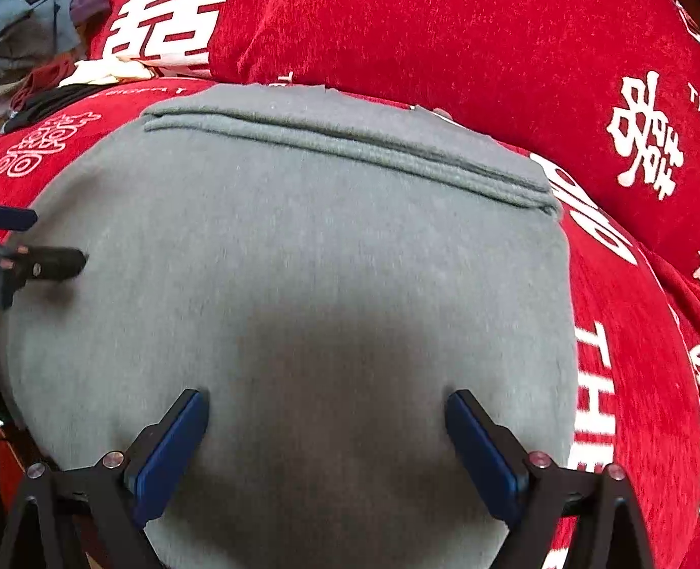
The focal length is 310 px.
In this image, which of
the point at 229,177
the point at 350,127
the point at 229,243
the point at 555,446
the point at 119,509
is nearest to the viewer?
the point at 119,509

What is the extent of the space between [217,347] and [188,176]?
0.126 m

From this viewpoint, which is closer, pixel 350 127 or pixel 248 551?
pixel 248 551

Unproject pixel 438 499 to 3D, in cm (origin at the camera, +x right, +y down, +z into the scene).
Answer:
(3.2, 7.2, 8.6)

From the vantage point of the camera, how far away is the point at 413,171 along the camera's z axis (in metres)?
0.207

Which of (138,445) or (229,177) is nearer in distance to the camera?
(138,445)

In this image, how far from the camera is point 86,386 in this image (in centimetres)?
9.1

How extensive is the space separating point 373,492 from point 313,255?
4.04 inches

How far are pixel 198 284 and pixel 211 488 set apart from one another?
8.6 centimetres

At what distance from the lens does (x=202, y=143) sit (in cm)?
20.3

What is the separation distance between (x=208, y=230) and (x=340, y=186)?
0.080 metres

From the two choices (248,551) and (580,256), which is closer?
(248,551)

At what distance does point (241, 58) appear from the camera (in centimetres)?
42.6

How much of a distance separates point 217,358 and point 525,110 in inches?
18.14

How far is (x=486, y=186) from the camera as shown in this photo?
0.669ft

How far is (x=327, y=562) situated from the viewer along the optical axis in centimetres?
7.0

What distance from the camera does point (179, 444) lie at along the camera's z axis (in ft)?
0.246

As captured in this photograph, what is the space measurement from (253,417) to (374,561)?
66 millimetres

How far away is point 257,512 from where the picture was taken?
0.078 meters

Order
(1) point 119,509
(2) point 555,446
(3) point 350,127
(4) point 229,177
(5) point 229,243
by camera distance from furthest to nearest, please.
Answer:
(3) point 350,127, (4) point 229,177, (5) point 229,243, (2) point 555,446, (1) point 119,509

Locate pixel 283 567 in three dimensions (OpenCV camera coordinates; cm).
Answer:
(-1.9, 8.8, 6.7)

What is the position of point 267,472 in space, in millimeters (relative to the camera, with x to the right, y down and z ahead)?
(-26, 61, 87)

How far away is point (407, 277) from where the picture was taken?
14.2 cm
